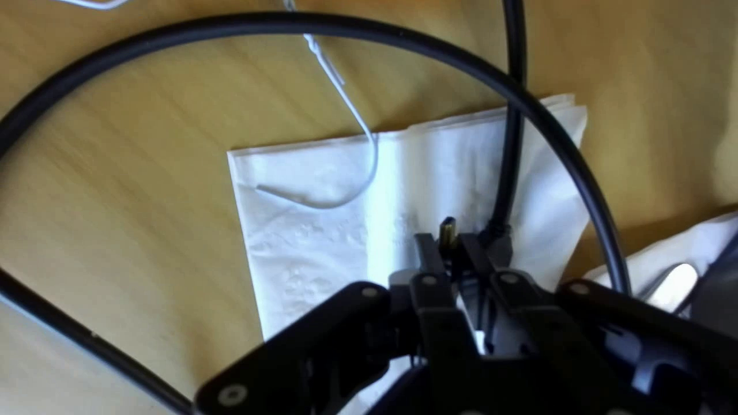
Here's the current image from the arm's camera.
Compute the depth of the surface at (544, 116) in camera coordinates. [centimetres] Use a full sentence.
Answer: The surface at (544, 116) sits 16.3 centimetres from the camera.
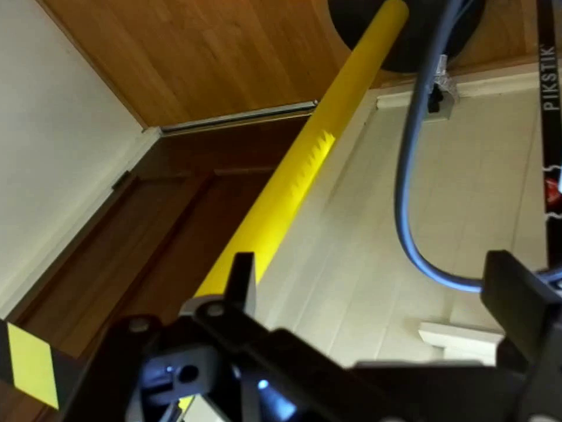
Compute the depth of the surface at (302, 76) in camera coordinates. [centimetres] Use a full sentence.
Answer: The surface at (302, 76) sits 126.8 centimetres from the camera.
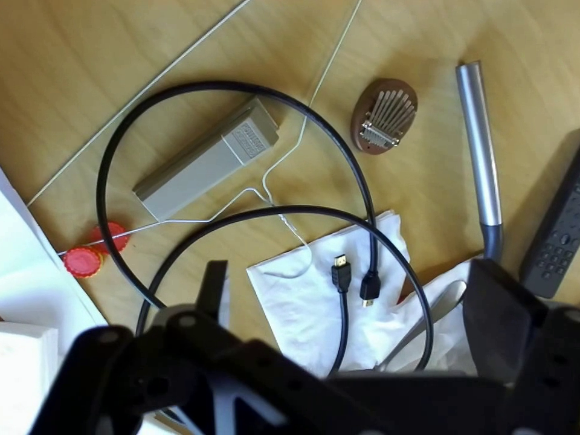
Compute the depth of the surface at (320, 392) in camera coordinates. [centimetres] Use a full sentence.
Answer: The surface at (320, 392) sits 8.2 centimetres from the camera.
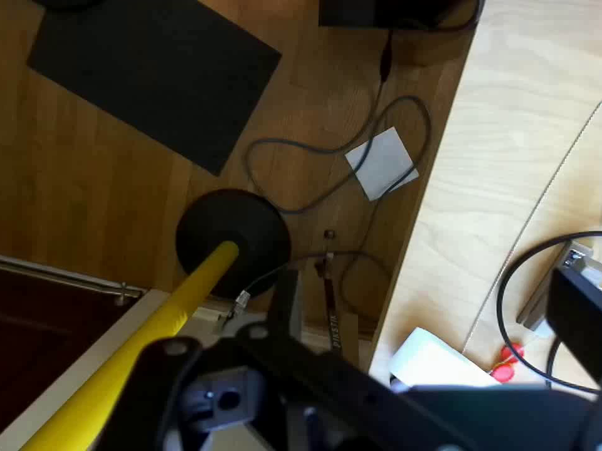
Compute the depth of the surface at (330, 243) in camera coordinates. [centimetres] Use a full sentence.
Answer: The surface at (330, 243) sits 147.9 centimetres from the camera.
